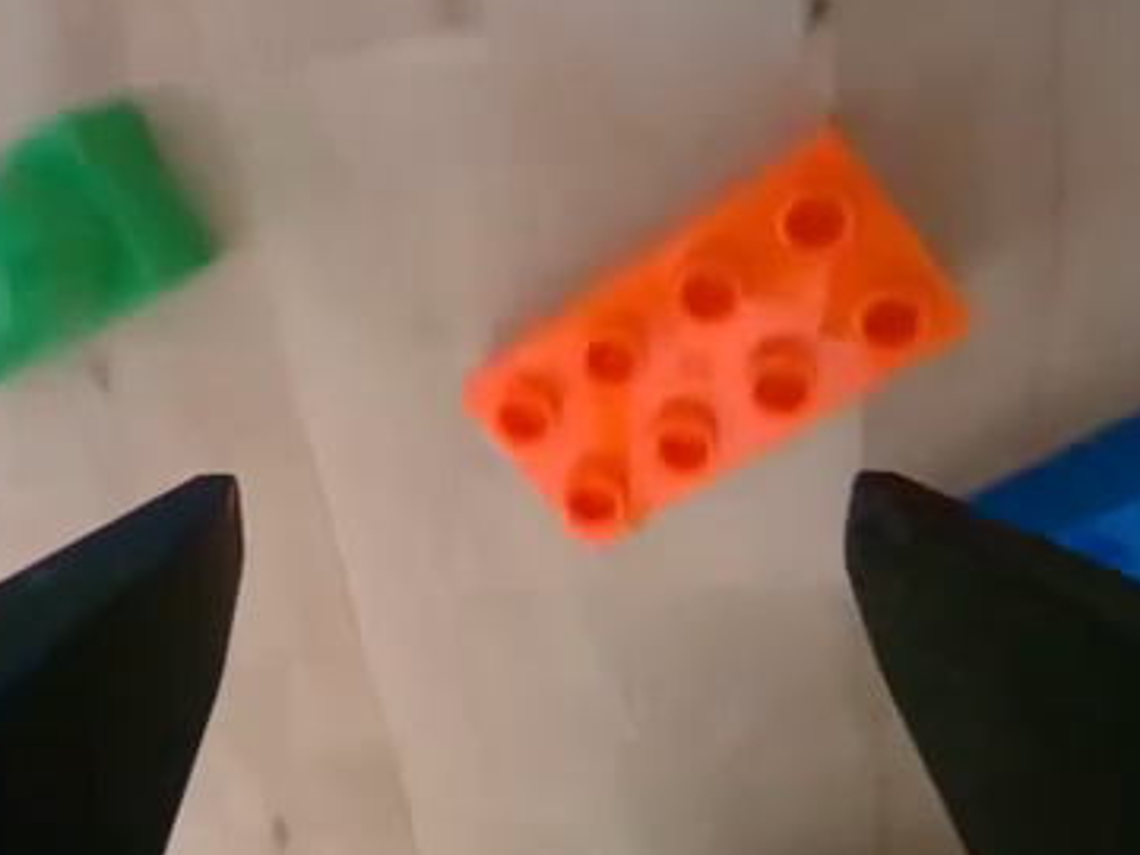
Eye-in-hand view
(1) Someone told to hand over the right one of the green block seen at (30,251) and the orange block seen at (790,299), as seen in this photo, gives the green block seen at (30,251). Was that wrong?
A. no
B. yes
Solution: B
(2) Which is horizontally closer to the left edge of the image, the green block seen at (30,251) or the orange block seen at (790,299)?
A. the green block
B. the orange block
Solution: A
